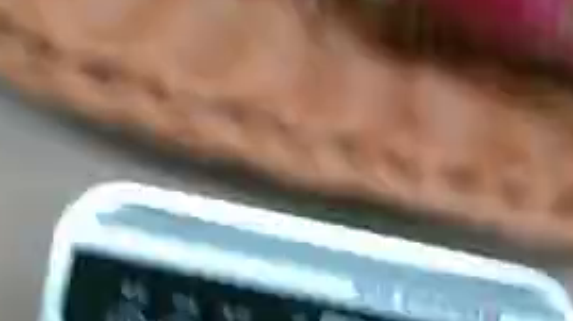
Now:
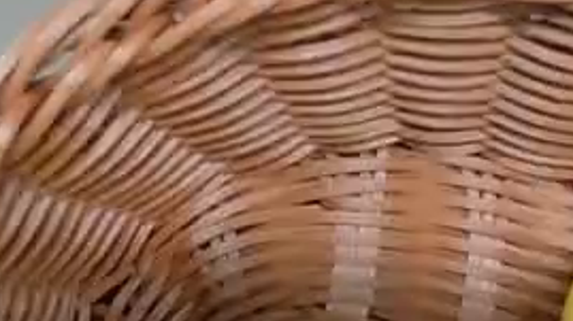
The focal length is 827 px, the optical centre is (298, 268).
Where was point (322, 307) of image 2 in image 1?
out of view
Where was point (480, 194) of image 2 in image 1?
out of view
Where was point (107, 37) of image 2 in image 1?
out of view
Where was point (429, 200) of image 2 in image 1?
out of view
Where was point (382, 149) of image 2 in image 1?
out of view
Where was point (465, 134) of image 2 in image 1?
out of view
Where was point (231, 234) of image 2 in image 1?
out of view
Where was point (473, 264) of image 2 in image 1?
out of view
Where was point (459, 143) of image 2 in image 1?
out of view
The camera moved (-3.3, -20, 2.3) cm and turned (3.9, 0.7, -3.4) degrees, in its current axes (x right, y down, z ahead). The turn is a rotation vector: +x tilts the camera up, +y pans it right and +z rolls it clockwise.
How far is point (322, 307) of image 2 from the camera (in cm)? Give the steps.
In image 1: out of view, so can't triangulate
Depth ≈ 20.7 cm
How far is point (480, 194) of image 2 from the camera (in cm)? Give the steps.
In image 1: out of view, so can't triangulate
Depth ≈ 20.3 cm
